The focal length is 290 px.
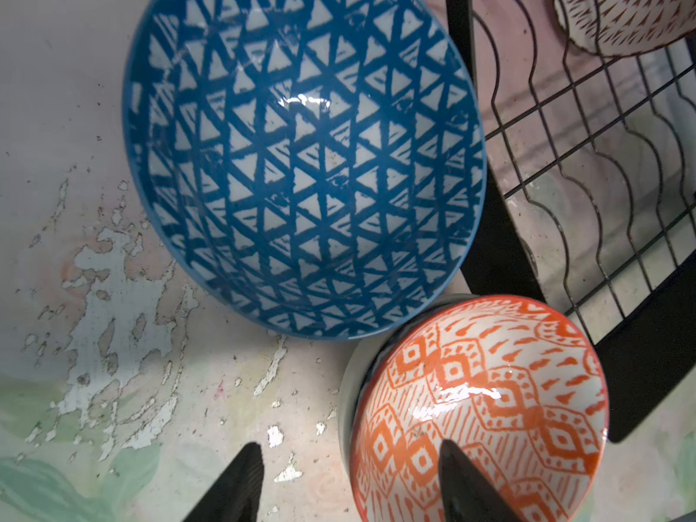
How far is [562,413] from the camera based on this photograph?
0.139 meters

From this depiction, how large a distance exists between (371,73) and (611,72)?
0.235 m

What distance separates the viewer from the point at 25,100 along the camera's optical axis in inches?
5.99

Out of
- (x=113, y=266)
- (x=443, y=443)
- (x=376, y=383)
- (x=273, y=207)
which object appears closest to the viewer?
(x=443, y=443)

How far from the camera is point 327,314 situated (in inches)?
4.00

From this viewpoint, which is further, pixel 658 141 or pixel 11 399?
pixel 658 141

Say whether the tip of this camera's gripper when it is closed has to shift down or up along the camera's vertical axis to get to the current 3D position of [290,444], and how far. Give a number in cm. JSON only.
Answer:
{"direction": "down", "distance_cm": 4.7}

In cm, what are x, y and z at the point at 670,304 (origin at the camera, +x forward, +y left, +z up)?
(20.9, -23.1, -2.9)

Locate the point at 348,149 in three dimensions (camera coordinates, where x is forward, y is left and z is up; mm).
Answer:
(144, 0, 49)

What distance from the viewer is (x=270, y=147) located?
0.134m

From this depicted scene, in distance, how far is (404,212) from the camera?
13.9cm

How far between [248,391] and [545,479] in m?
0.162

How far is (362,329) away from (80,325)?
15.4cm

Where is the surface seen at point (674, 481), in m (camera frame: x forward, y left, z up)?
(0.263, -0.311, -0.195)

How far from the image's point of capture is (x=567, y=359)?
0.132 m

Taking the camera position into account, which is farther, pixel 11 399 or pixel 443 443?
pixel 11 399

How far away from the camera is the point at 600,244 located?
0.761 ft

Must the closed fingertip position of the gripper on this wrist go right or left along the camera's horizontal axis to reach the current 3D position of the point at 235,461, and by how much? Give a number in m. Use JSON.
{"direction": "left", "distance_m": 0.031}

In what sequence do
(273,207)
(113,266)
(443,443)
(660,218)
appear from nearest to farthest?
1. (443,443)
2. (273,207)
3. (113,266)
4. (660,218)

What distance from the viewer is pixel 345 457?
0.119 m

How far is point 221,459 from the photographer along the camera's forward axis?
0.161m

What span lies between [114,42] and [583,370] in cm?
27.9

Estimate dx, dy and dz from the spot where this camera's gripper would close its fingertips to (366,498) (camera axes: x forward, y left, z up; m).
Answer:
(0.029, -0.009, -0.037)

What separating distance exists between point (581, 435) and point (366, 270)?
0.125m

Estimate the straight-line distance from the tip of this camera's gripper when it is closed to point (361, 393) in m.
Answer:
0.024

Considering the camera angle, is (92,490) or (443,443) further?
(92,490)

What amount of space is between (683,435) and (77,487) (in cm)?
48.3
